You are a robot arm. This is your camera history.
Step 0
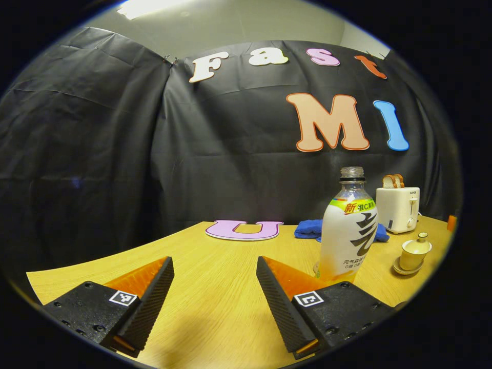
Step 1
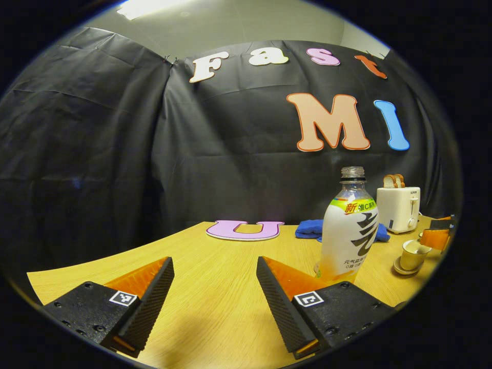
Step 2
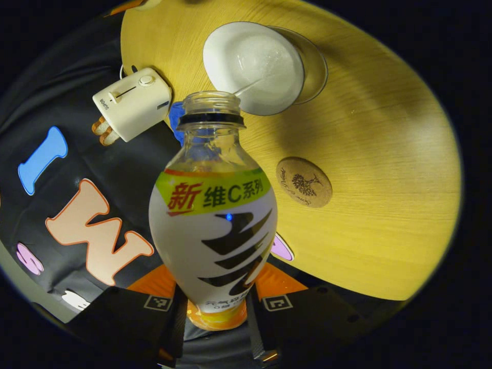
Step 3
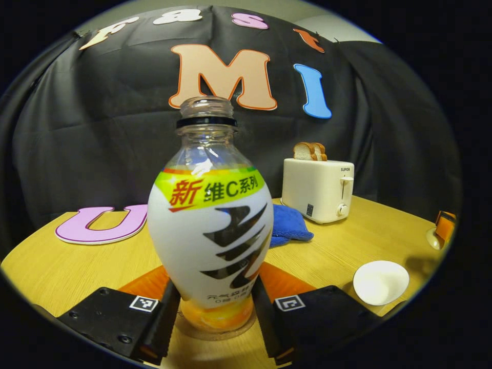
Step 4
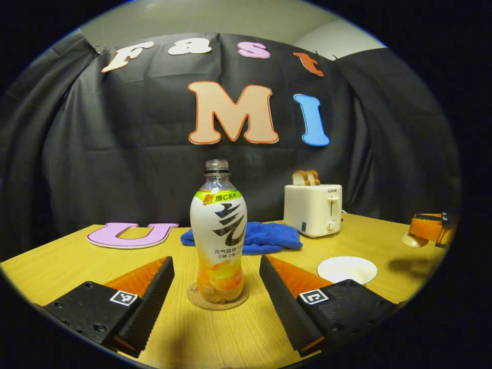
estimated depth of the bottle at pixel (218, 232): 15 cm
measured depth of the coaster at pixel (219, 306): 16 cm
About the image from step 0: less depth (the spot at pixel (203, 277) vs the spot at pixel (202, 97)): the spot at pixel (203, 277)
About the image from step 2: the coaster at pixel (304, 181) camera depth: 26 cm
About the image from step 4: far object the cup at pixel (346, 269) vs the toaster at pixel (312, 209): the toaster
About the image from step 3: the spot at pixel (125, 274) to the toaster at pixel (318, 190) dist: 45 cm
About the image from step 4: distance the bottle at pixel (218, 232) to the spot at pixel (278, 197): 60 cm
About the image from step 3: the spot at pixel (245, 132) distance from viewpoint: 55 cm
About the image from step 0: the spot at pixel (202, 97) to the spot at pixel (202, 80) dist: 17 cm
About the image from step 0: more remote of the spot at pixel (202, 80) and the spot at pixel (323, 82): the spot at pixel (202, 80)
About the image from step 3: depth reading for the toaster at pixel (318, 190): 39 cm
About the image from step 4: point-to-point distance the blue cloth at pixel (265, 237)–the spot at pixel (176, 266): 24 cm
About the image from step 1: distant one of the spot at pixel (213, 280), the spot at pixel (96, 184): the spot at pixel (96, 184)
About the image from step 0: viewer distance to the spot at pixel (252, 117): 77 cm
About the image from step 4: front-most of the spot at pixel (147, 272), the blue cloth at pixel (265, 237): the spot at pixel (147, 272)
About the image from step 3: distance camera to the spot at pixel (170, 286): 8 cm
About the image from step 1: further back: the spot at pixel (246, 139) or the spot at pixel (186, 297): the spot at pixel (246, 139)
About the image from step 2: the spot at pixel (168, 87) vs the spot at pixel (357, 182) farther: the spot at pixel (168, 87)
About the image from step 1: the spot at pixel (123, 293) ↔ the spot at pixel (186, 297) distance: 20 cm
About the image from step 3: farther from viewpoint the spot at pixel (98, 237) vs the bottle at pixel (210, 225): the spot at pixel (98, 237)
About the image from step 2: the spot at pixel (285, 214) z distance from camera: 40 cm
